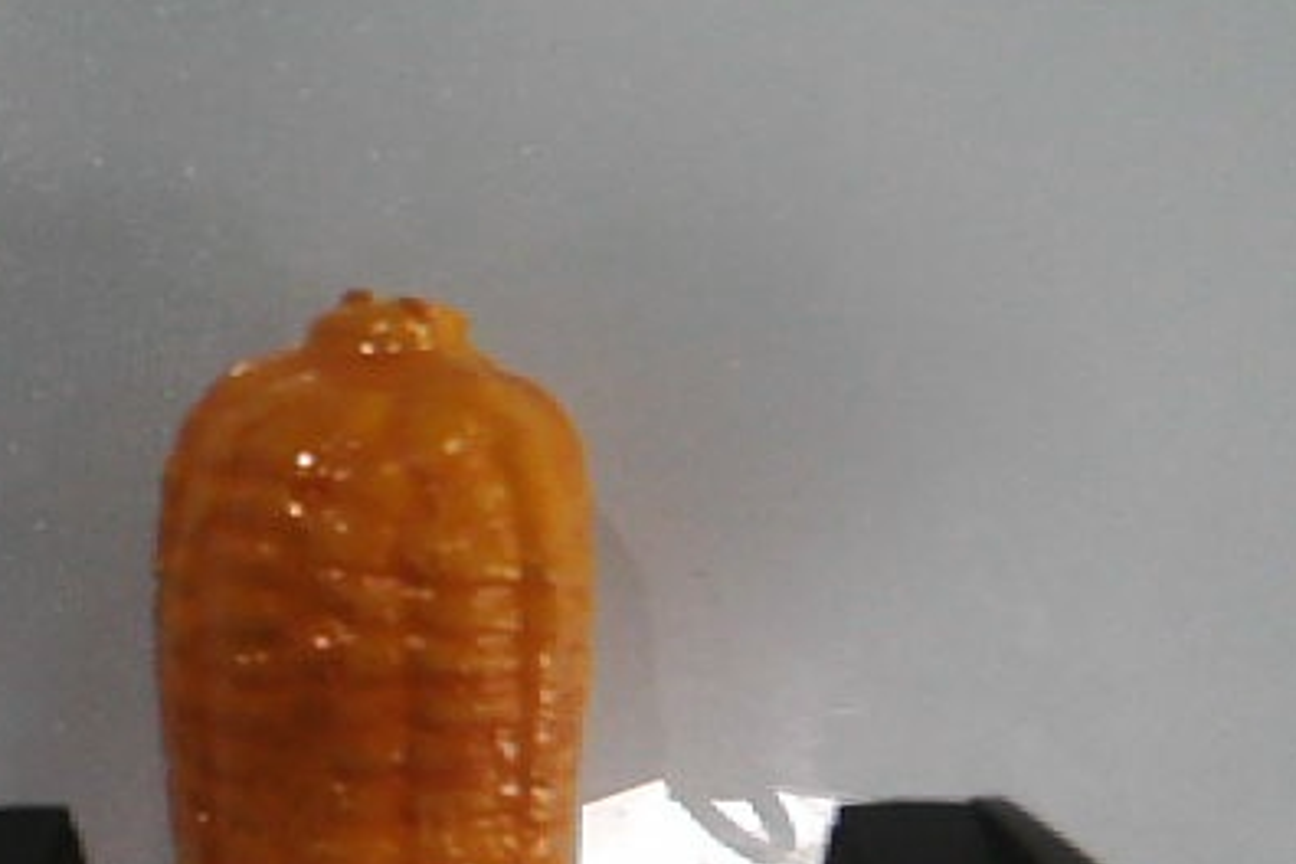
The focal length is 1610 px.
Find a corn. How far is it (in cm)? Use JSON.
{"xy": [378, 518], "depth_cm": 13.2}
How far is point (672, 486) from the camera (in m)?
0.18
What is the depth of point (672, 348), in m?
0.18
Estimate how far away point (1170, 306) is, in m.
0.18
